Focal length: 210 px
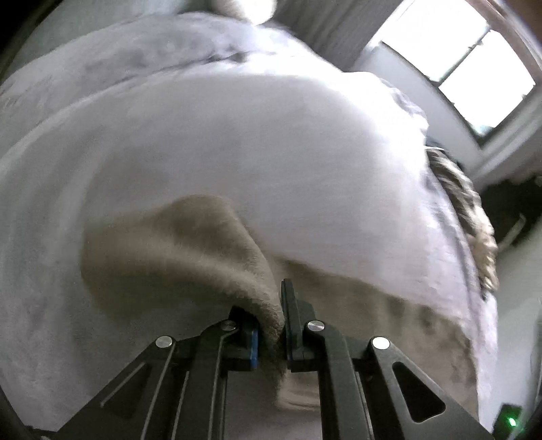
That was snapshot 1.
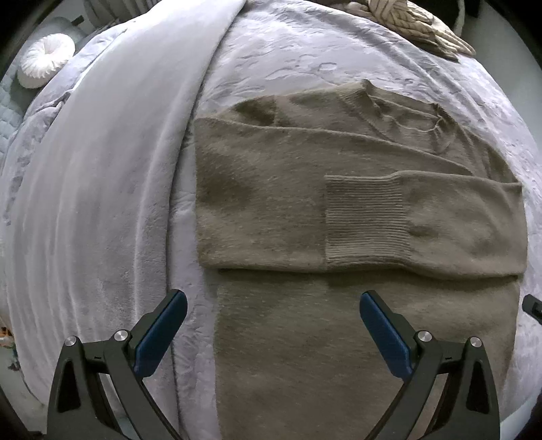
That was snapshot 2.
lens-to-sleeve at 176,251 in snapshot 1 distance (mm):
119
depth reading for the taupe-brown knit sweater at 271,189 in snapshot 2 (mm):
189
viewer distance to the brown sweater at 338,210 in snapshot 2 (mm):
179
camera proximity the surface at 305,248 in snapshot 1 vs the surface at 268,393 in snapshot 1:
surface at 268,393 in snapshot 1
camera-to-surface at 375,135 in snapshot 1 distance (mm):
329
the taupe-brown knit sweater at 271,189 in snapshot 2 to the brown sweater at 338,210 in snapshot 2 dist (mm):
64
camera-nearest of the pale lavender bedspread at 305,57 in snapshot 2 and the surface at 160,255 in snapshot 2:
surface at 160,255 in snapshot 2
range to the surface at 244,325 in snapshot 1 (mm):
77
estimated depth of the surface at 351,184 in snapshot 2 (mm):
184
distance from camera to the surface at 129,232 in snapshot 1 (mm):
116
